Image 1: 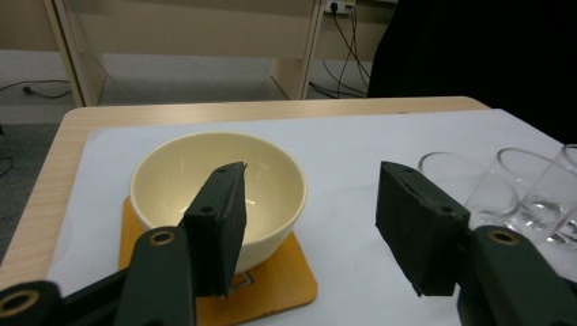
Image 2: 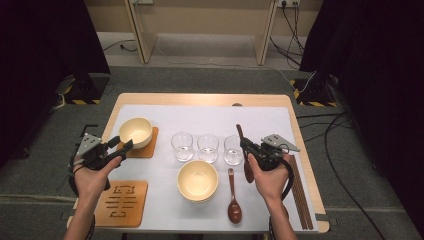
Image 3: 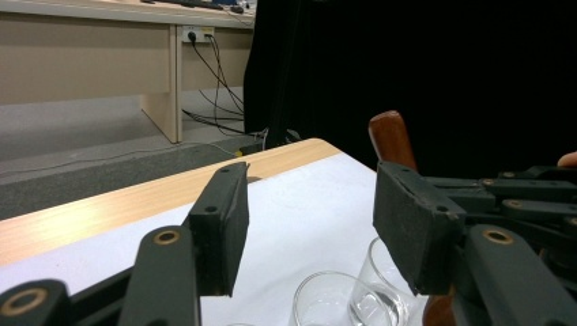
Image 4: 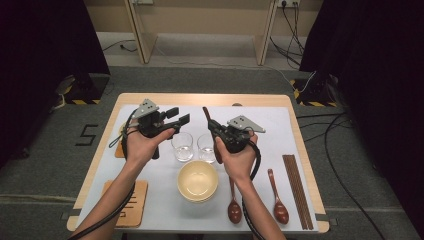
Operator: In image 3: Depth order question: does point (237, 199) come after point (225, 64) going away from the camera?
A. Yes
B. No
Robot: B
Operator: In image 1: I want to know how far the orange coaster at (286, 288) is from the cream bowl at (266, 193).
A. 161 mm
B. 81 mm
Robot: B
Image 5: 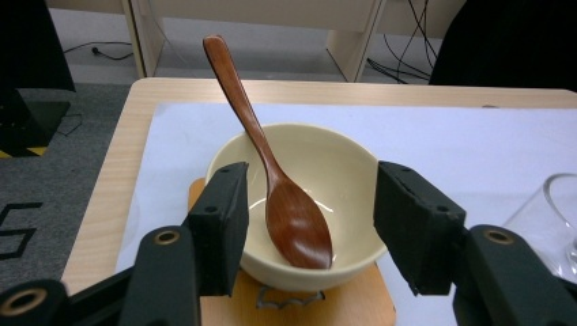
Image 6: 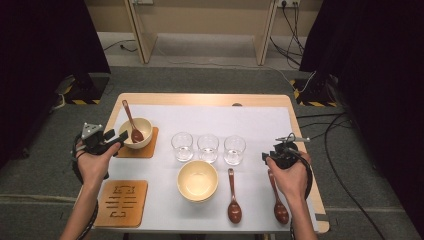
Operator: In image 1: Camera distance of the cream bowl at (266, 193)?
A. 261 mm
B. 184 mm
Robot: A
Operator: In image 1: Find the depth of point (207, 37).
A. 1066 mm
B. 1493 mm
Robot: B
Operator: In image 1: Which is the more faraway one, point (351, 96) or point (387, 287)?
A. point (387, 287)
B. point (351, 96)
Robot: B
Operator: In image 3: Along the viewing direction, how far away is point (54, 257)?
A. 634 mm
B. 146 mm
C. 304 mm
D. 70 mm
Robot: C
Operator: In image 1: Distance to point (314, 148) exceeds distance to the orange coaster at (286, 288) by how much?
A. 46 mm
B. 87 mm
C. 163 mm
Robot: C
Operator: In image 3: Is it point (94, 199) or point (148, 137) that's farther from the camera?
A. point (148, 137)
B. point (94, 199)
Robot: A
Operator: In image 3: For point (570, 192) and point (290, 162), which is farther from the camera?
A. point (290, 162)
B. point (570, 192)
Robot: A
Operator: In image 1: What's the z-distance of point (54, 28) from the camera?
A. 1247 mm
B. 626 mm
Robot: A
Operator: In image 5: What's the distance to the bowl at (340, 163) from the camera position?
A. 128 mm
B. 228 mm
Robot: B
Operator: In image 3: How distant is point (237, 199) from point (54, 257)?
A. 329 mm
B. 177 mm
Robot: A
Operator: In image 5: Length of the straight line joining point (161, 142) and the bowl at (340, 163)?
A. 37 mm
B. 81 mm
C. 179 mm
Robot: C
